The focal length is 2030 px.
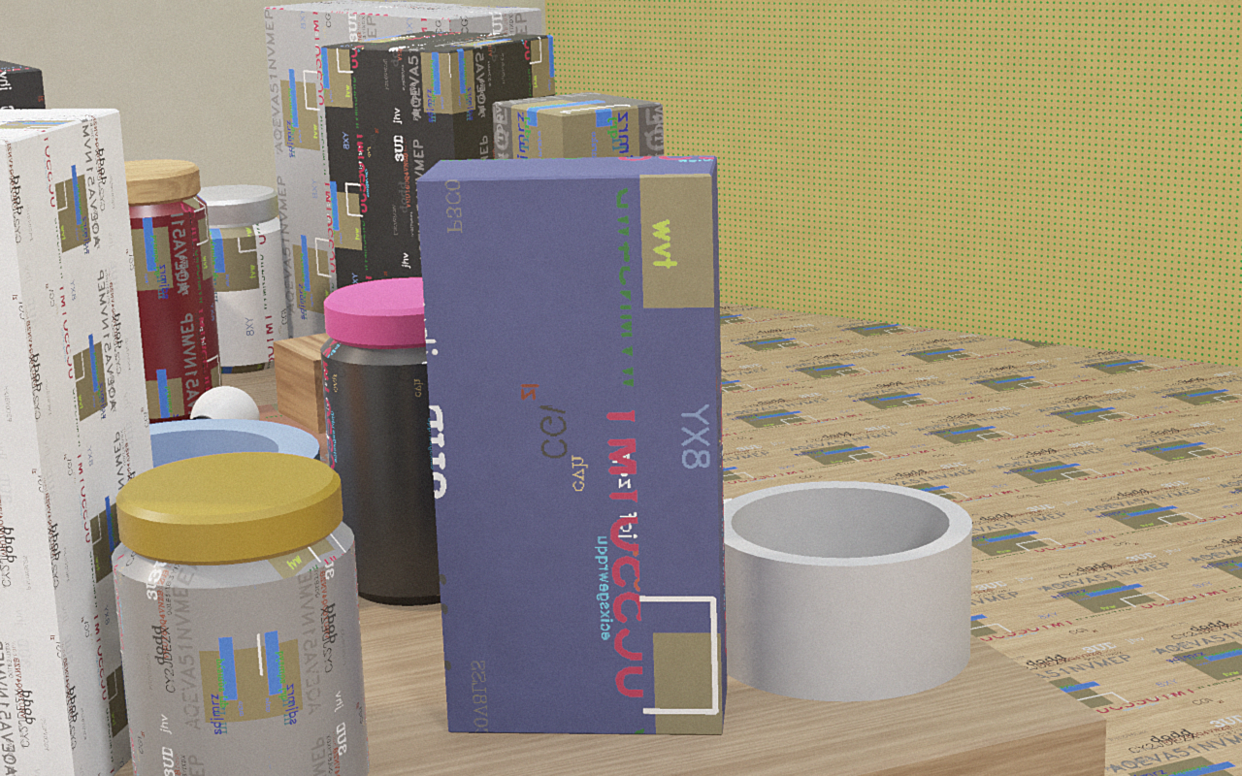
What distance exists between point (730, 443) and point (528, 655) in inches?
115.42

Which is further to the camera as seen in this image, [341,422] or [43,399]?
[341,422]

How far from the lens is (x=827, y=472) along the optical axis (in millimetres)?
3396

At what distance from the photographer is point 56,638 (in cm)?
60.3

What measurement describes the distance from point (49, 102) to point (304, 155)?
2738 mm

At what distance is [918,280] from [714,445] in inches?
148.90

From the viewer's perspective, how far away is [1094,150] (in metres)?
4.051

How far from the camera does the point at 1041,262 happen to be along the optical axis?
4.175m

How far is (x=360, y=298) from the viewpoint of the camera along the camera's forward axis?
0.766 metres

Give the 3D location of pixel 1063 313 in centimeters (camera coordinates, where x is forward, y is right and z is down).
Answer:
(417.1, 90.8, -15.2)

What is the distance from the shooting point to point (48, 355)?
0.592 m

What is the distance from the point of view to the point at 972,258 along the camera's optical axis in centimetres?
426.6

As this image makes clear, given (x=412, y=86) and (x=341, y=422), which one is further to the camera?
(x=412, y=86)

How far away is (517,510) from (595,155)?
4.77 inches

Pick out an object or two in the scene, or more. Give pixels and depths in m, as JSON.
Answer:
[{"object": "box", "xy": [577, 442], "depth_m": 0.634}]

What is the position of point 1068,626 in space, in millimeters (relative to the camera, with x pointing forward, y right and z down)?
(2711, 597, 317)

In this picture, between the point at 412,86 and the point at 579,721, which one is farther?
the point at 412,86

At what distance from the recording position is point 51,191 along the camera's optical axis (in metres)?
0.591
